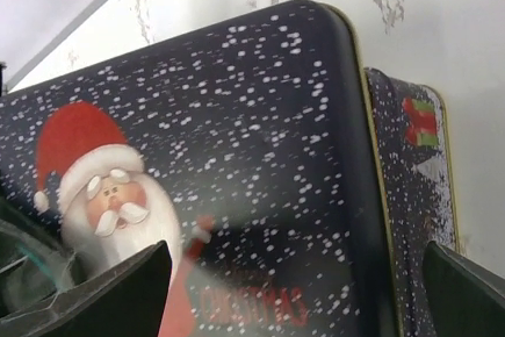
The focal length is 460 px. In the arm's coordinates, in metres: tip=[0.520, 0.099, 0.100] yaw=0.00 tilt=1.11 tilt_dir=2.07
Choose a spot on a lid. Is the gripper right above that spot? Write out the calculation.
Lid: pixel (223, 215)
Spot straight below the gripper: (295, 256)
Gap right in the picture ≈ -0.015 m
Gap up in the picture ≈ 0.013 m
Picture right, in the arm's axes = (cos(yaw), sin(yaw)) = (cos(0.00), sin(0.00)) = (1.000, 0.000)
Picture up, in the arm's axes = (-sin(yaw), cos(yaw)) = (0.000, 1.000)
Move = gap right · picture right + gap up · picture up = -0.015 · (1.000, 0.000) + 0.013 · (0.000, 1.000) = (-0.015, 0.013) m
Goal = tip + move = (0.520, 0.099) + (-0.015, 0.013) = (0.505, 0.112) m
Length of the move = √((-0.015)² + 0.013²) = 0.01985 m
Lined up (within 0.02 m)? 0.01985 < 0.02, so yes
